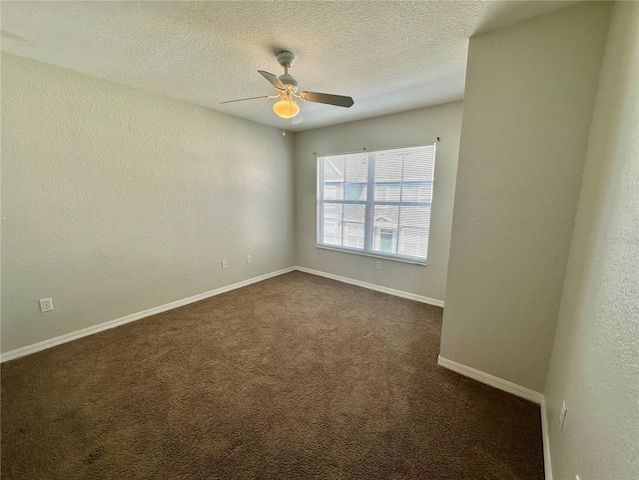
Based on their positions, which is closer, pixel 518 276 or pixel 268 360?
pixel 518 276

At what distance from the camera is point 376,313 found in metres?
2.94

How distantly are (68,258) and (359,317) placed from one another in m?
2.89

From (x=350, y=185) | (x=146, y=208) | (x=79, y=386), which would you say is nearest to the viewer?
(x=79, y=386)

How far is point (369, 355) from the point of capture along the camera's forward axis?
7.09 ft

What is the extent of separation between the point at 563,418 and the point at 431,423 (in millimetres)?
641

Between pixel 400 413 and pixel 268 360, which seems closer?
pixel 400 413

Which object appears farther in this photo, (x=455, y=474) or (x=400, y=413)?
(x=400, y=413)

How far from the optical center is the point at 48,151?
2.11 meters

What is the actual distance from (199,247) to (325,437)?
2613 millimetres

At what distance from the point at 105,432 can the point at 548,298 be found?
109 inches

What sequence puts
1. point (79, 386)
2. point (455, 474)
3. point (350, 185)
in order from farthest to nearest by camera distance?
1. point (350, 185)
2. point (79, 386)
3. point (455, 474)

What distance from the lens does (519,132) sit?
1.55 meters

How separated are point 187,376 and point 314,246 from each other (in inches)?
109

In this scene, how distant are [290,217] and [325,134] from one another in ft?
4.86

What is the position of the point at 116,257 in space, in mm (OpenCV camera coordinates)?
(-2073, 178, 2557)

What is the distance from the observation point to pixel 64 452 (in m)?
1.33

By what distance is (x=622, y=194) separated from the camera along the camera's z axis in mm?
890

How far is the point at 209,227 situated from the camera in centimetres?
330

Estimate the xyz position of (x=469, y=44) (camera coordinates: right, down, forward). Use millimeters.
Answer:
(1000, -1299, 1668)

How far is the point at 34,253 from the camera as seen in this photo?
6.96 ft

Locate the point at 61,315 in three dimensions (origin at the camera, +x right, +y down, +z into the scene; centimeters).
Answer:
(-236, 69, 229)

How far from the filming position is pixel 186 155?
9.74 feet
